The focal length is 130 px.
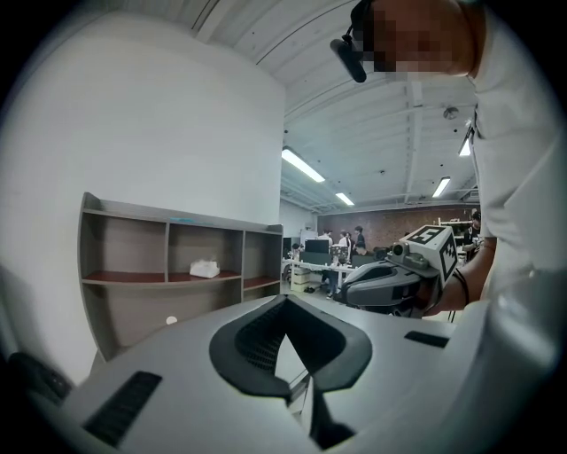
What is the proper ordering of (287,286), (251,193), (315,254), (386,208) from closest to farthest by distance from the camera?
(251,193) → (315,254) → (287,286) → (386,208)

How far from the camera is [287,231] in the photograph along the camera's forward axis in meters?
4.189

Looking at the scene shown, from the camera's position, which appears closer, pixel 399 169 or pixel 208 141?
pixel 208 141

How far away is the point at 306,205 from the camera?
4.430 m

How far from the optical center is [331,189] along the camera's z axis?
3.827 meters

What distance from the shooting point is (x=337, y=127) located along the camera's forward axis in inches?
66.32

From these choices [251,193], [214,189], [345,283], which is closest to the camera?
[345,283]

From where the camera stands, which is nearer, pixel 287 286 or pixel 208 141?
pixel 208 141

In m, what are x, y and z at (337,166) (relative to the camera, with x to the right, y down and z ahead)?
(1.239, -1.407, 2.764)

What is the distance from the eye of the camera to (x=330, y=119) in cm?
155.7

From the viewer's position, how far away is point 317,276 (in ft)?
12.576

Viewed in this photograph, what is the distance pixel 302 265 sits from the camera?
2963 millimetres

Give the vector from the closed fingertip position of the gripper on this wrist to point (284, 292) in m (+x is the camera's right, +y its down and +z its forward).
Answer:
(0.017, 1.457, 2.820)

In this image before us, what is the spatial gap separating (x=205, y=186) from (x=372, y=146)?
9.054 ft

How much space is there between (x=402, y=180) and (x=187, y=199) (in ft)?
14.646

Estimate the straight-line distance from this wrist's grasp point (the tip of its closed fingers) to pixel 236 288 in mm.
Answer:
587

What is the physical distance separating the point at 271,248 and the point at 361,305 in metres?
0.701

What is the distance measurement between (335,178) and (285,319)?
3788mm

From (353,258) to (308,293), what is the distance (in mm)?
1451

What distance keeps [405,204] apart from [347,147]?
12.113 feet

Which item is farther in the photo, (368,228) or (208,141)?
(368,228)

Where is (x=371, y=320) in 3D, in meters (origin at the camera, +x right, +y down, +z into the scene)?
(0.047, 0.049, 0.054)

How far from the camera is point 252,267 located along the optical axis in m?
0.765

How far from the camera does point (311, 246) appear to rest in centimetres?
295.5

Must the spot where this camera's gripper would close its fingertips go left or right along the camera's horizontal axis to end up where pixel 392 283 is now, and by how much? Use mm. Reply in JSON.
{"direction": "right", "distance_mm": 132}

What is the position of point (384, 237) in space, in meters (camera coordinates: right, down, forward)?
(3.580, 0.338, 4.047)

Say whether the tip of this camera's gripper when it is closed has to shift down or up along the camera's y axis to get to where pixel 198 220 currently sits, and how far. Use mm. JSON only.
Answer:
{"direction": "up", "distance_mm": 87}
